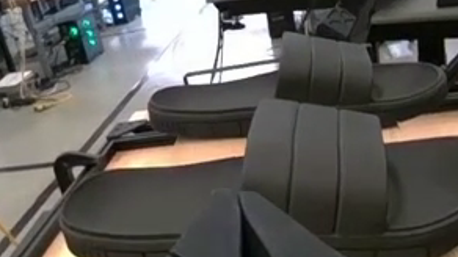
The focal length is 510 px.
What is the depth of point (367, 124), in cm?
29.0
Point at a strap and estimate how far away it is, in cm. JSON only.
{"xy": [327, 66], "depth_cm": 40.8}
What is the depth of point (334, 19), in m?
0.714
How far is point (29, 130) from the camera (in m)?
3.205
